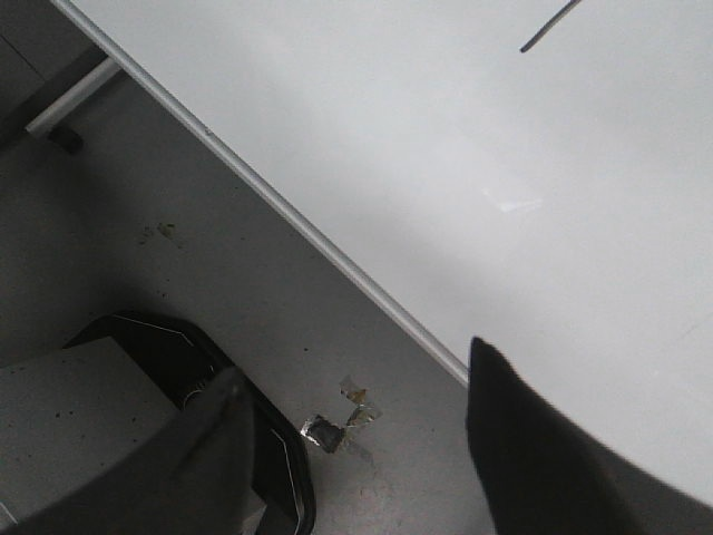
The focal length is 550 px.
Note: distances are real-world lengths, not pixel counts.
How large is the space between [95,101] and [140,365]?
645 millimetres

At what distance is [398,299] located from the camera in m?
0.429

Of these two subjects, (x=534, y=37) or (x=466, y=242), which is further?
(x=466, y=242)

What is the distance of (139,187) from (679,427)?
109.3cm

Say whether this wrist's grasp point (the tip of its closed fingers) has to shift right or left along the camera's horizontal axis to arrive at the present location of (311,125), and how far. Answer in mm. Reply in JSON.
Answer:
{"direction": "left", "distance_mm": 33}

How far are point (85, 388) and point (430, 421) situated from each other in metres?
0.618

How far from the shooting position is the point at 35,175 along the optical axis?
1173mm

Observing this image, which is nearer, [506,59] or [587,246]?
[506,59]

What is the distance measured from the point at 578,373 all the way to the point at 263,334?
2.678 feet

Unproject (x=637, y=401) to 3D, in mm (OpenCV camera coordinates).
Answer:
(175, 90, 341)

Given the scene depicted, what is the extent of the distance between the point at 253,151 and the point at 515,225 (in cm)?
22.4

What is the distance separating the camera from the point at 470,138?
1.071 feet

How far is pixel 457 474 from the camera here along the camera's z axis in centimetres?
103.5

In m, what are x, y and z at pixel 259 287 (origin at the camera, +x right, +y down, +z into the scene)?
(-0.193, 0.066, 1.125)

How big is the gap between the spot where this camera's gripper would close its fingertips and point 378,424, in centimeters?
98.7

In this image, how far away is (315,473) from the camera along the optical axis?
3.396ft

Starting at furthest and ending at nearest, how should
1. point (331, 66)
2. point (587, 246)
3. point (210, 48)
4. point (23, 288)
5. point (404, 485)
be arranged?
point (23, 288) → point (404, 485) → point (210, 48) → point (331, 66) → point (587, 246)

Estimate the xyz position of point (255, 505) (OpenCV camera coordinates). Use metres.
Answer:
(-0.146, 0.376, 0.829)

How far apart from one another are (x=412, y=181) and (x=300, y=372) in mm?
781

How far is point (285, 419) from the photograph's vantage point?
1048 millimetres

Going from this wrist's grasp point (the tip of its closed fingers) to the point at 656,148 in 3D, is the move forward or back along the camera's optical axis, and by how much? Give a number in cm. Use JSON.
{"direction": "forward", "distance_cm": 15.2}

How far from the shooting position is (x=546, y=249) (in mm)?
330

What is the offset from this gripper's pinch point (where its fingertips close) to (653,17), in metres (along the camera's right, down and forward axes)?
(0.130, -0.137, 0.129)

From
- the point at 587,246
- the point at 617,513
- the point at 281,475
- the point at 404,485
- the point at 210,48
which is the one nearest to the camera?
the point at 617,513

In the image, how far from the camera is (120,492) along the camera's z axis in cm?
7.0

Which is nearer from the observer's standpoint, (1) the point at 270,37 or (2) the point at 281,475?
(1) the point at 270,37

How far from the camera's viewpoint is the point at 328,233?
443 mm
